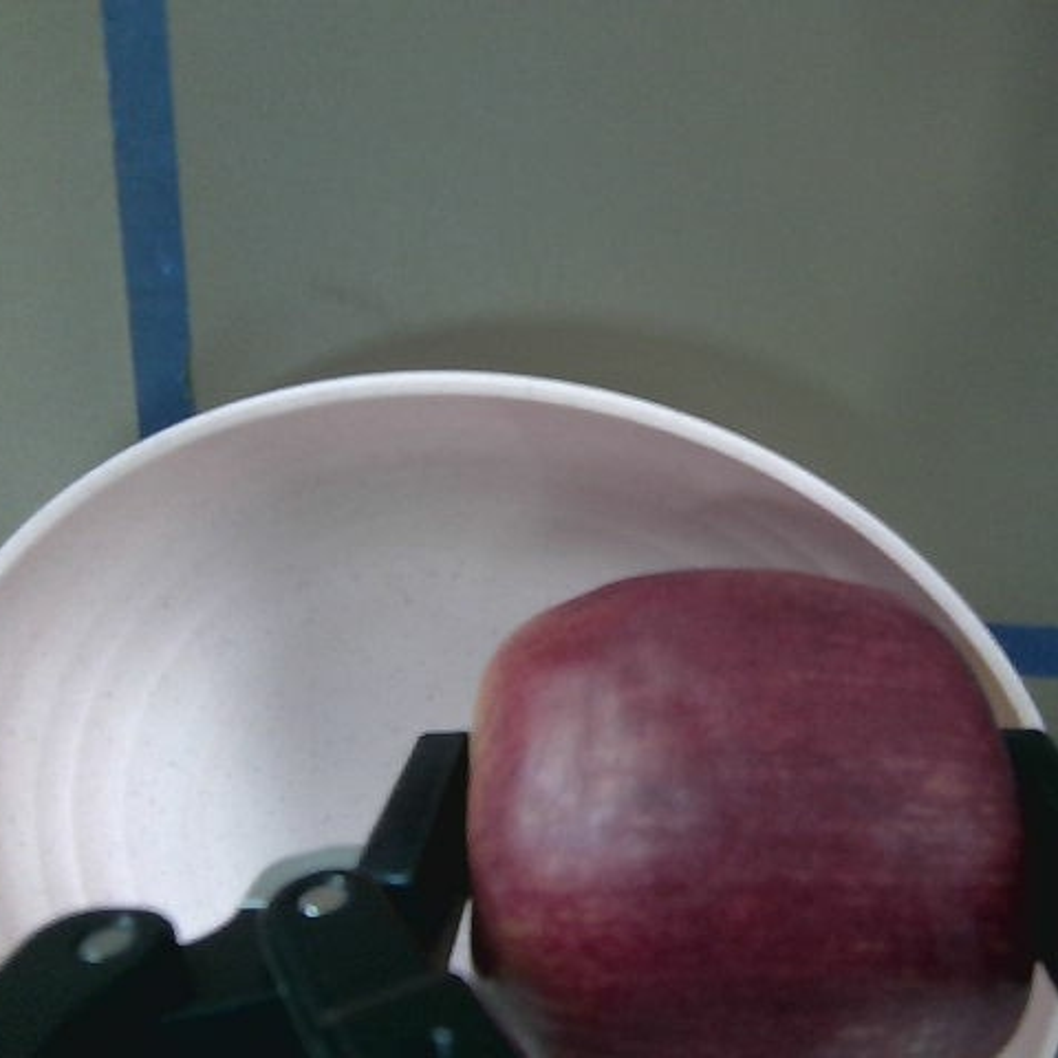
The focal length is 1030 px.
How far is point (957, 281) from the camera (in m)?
0.164
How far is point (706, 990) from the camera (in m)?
0.112
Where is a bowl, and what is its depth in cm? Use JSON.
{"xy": [192, 671], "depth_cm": 18.1}
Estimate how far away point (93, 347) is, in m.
0.171
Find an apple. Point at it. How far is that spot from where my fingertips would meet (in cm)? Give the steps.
Where the fingertips would meet: pixel (729, 775), depth ≈ 15.9 cm
Apple: pixel (748, 838), depth ≈ 11.5 cm
Forward = object depth - fingertip depth = 11.5 - 15.9 = -4.4 cm
Right of the fingertips ≈ -0.1 cm
Down from the fingertips ≈ -0.4 cm
Distance = sqrt(forward^2 + right^2 + down^2) = sqrt((-4.4)^2 + (-0.1)^2 + (-0.4)^2) = 4.4 cm
